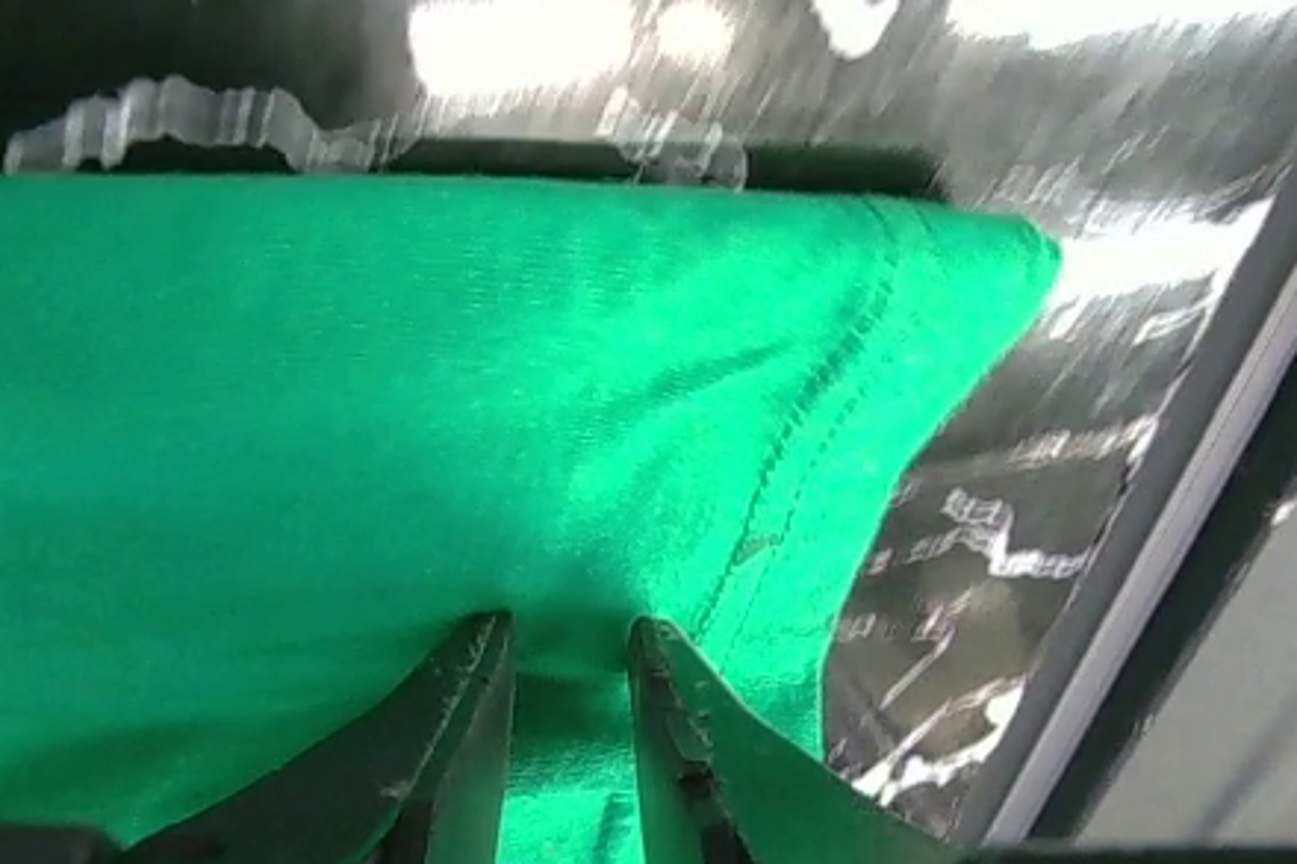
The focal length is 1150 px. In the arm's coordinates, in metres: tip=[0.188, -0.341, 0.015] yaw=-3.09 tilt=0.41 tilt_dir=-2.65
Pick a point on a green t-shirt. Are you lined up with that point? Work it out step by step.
Green t-shirt: pixel (54, 496)
Going straight down, the gripper lands at: (557, 641)
Error right in the image ≈ -0.051 m
Error up in the image ≈ 0.037 m
Image right, in the arm's axes = (cos(yaw), sin(yaw)) = (cos(-3.09), sin(-3.09)) = (-0.999, -0.052)
Image up, in the arm's axes = (-sin(yaw), cos(yaw)) = (0.052, -0.999)
Move = error right · image right + error up · image up = -0.051 · (-0.999, -0.052) + 0.037 · (0.052, -0.999) = (0.053, -0.034) m
Goal = tip + move = (0.188, -0.341) + (0.053, -0.034) = (0.241, -0.375) m
Length of the move = √(0.053² + (-0.034)²) = 0.063 m
Lined up (within 0.02 m)? 0.063 ≥ 0.02, so no
